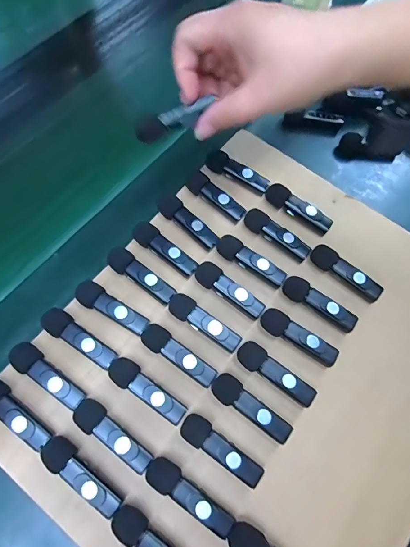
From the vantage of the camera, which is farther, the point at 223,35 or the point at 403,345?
the point at 403,345

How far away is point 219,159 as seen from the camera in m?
0.336

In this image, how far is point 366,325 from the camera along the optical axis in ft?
0.994

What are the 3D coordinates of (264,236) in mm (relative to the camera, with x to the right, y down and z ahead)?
(53, -33, 318)

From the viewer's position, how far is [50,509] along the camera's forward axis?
0.801ft

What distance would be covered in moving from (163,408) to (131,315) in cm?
7.3

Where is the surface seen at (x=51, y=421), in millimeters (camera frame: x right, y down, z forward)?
(-112, 108, 263)

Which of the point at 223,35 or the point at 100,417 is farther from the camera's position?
the point at 100,417

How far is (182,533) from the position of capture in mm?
244

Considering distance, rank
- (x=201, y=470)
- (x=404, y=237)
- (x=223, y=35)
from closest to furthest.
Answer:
(x=223, y=35), (x=201, y=470), (x=404, y=237)

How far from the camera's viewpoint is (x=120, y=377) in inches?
10.51

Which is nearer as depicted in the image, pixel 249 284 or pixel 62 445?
pixel 62 445

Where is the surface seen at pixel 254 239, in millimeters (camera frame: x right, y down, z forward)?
(44, -30, 323)

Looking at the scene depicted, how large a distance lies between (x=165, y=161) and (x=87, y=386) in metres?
0.204

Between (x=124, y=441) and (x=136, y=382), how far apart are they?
40 millimetres

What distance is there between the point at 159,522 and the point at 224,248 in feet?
0.679

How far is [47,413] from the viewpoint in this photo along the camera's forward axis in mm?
266

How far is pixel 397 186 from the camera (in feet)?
1.261

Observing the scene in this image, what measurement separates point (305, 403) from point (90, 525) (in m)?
0.173

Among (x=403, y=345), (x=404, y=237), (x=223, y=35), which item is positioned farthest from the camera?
(x=404, y=237)

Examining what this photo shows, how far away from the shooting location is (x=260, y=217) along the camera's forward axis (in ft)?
1.047

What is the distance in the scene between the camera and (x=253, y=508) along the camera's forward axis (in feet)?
0.809

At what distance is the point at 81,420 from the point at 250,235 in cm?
20.0
